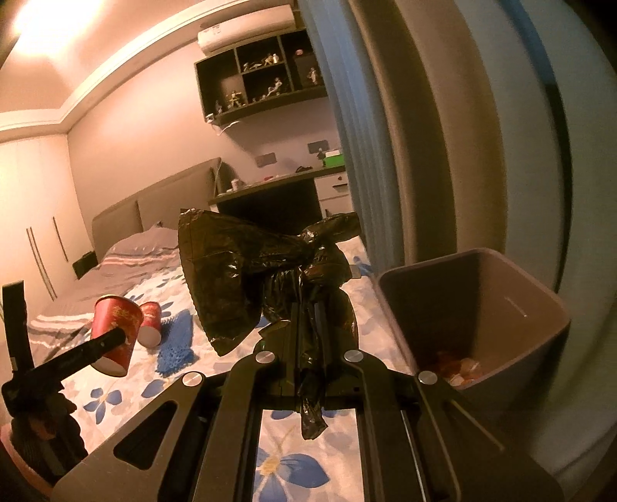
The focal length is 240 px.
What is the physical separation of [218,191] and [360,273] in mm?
1652

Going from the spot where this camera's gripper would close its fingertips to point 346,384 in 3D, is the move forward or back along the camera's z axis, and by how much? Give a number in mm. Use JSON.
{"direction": "back", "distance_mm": 57}

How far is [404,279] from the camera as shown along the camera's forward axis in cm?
35.5

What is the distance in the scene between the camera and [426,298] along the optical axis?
14.39 inches

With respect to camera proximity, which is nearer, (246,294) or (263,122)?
(246,294)

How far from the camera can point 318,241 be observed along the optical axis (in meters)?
0.149

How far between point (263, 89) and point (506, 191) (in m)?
1.874

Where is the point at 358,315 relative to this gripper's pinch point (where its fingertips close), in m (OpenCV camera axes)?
(0.074, 0.056, 0.212)

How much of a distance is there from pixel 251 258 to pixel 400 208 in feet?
1.786

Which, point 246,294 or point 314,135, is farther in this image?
point 314,135

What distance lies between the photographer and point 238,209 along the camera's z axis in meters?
1.735

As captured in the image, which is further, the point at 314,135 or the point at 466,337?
the point at 314,135

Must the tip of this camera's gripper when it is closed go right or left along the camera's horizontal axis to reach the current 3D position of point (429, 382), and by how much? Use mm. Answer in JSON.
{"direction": "right", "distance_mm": 39}

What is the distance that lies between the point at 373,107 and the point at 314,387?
2.077 ft

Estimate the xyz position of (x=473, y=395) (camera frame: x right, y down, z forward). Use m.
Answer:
(0.152, 0.130, 0.149)

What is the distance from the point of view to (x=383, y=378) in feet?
0.223

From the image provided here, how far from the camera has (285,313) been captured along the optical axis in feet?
0.434

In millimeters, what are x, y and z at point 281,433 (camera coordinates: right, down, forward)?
(-26, 183, 191)

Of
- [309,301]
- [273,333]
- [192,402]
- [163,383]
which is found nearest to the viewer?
[192,402]

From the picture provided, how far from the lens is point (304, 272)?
0.137 meters

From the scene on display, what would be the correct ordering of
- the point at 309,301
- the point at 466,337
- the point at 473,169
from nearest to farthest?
the point at 309,301 → the point at 473,169 → the point at 466,337

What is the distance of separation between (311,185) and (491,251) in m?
1.281

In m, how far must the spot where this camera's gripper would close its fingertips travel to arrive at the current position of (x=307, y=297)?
0.013

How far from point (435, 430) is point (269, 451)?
0.206 meters

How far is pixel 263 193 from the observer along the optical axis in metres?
1.657

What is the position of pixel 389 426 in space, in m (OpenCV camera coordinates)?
(0.022, 0.046, 0.048)

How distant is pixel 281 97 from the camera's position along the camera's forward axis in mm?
1520
